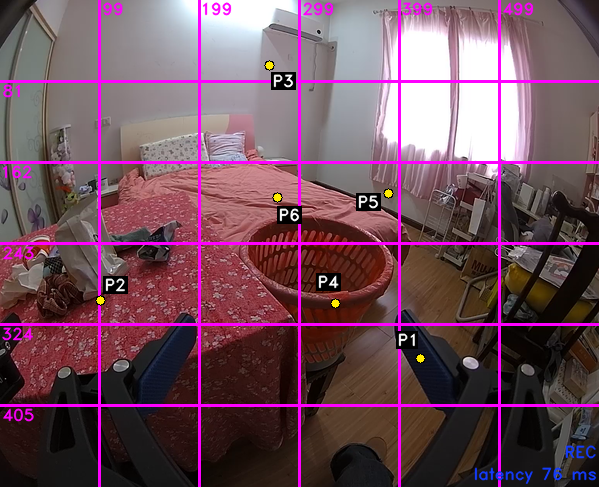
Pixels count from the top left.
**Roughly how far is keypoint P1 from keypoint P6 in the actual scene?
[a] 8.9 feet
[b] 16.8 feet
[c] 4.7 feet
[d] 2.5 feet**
[c]

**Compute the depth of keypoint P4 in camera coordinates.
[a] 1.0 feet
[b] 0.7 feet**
[a]

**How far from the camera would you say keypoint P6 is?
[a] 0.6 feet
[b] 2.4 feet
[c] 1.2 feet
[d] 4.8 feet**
[d]

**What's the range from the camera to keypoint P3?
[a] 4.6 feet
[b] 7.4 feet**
[b]

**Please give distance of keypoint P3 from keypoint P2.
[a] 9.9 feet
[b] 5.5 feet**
[a]

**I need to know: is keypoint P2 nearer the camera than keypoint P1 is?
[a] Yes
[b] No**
[b]

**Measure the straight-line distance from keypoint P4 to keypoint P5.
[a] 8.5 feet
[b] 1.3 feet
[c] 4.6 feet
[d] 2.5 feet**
[a]

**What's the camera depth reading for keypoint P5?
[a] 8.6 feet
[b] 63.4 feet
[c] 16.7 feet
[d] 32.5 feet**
[a]

